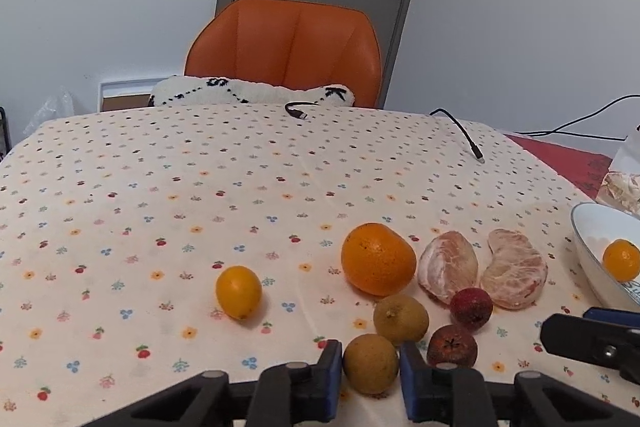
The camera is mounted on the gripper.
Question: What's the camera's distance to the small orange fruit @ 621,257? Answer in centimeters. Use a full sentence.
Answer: The estimated depth of the small orange fruit @ 621,257 from the camera is 27.9 centimeters.

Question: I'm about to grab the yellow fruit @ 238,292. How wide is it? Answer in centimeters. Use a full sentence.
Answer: A gripper closing on the yellow fruit @ 238,292 needs an opening of about 2.4 centimeters.

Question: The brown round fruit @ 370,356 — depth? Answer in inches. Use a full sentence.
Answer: The distance between the lens and the brown round fruit @ 370,356 is 5.8 inches.

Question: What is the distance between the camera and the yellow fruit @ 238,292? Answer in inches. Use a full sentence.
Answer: The distance from the camera to the yellow fruit @ 238,292 is 6.9 inches.

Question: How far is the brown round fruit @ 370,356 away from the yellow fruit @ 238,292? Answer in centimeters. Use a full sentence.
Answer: The vector from the brown round fruit @ 370,356 to the yellow fruit @ 238,292 has a length of 7.3 centimeters.

